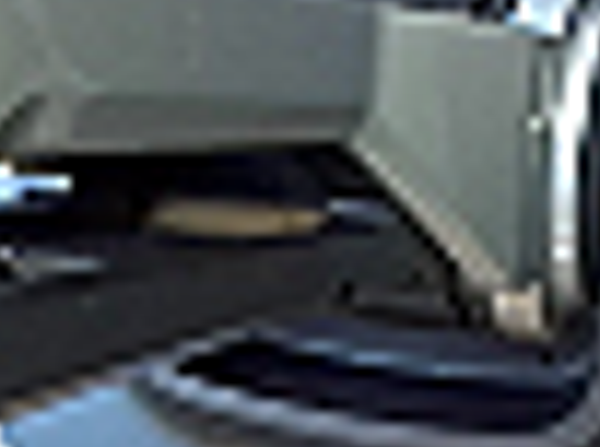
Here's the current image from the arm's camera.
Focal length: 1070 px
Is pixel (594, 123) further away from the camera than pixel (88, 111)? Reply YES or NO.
YES
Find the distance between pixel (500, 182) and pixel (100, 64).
176 millimeters
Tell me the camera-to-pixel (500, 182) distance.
324 millimeters
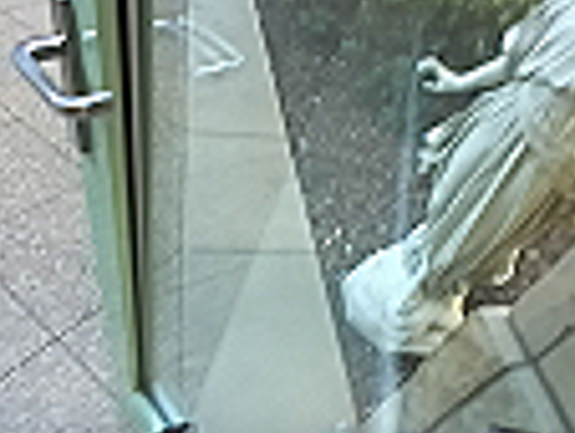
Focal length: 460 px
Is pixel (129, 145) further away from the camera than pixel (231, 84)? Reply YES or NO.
YES
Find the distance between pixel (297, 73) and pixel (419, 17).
114 millimeters
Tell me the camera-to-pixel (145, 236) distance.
695 millimeters
